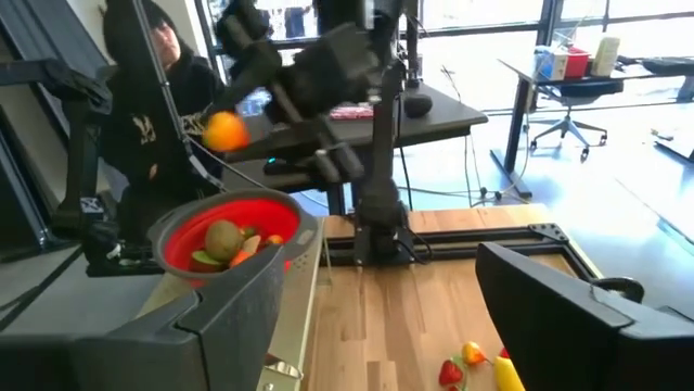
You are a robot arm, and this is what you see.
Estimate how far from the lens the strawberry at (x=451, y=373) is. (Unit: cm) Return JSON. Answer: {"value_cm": 49.6}
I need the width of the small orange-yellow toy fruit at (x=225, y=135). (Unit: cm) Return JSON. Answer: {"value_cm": 3.2}
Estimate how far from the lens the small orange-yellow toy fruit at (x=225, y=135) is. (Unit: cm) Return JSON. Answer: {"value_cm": 26.2}
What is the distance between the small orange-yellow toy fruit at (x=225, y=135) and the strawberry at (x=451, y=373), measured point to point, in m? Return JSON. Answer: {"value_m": 0.446}
